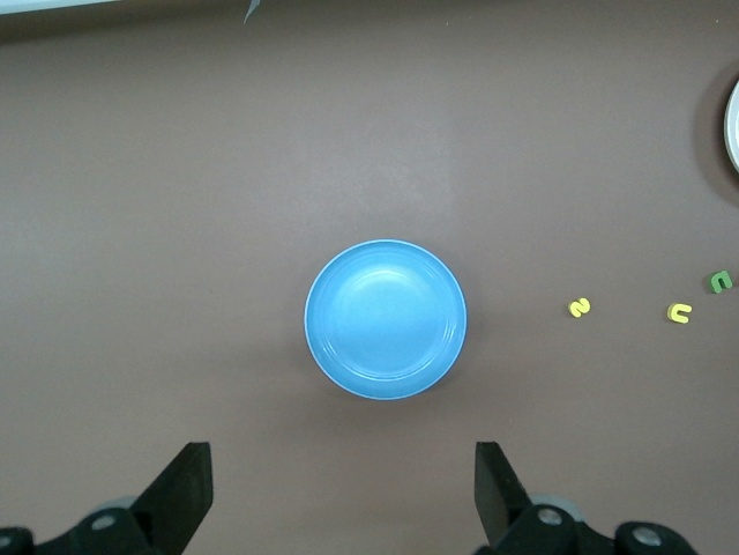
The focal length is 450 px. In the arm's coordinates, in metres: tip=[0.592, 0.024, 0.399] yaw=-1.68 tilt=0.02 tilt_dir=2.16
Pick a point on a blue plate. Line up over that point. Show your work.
Blue plate: pixel (386, 312)
Spot straight below the gripper: (370, 299)
Gap right in the picture ≈ 0.019 m
Gap up in the picture ≈ -0.017 m
Picture right, in the arm's axes = (cos(yaw), sin(yaw)) = (cos(-1.68), sin(-1.68)) = (-0.109, -0.994)
Picture up, in the arm's axes = (-sin(yaw), cos(yaw)) = (0.994, -0.109)
Move = gap right × picture right + gap up × picture up = 0.019 × (-0.109, -0.994) + (-0.017) × (0.994, -0.109) = (-0.019, -0.017) m
Goal = tip + move = (0.592, 0.024) + (-0.019, -0.017) = (0.573, 0.007) m
Length of the move = √((-0.019)² + (-0.017)²) = 0.025 m
Already lined up (within 0.02 m)? 0.025 ≥ 0.02, so no
